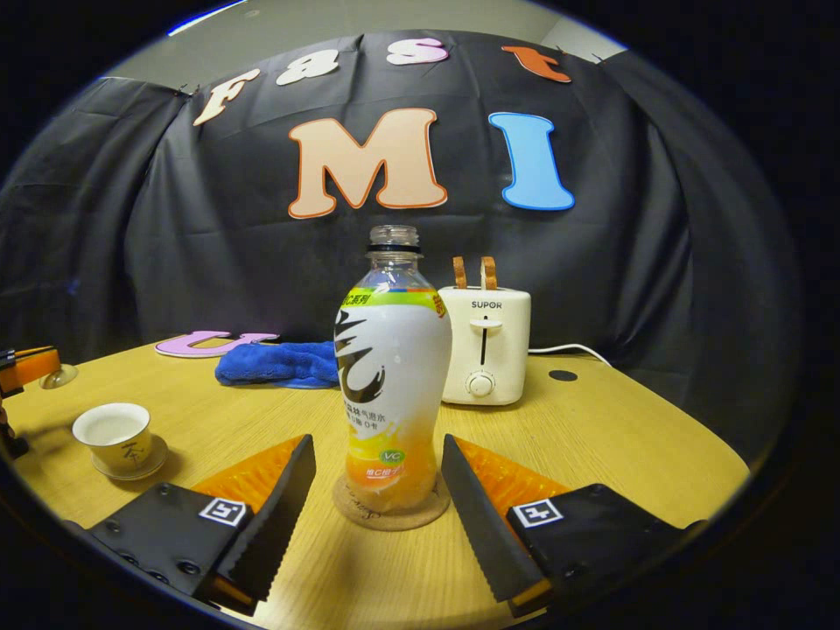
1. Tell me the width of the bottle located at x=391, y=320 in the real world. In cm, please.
~5.5 cm
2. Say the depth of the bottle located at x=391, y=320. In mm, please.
~125 mm
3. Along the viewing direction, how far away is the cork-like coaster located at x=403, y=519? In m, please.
~0.157 m
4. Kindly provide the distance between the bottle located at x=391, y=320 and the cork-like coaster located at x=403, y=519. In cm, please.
~16.7 cm
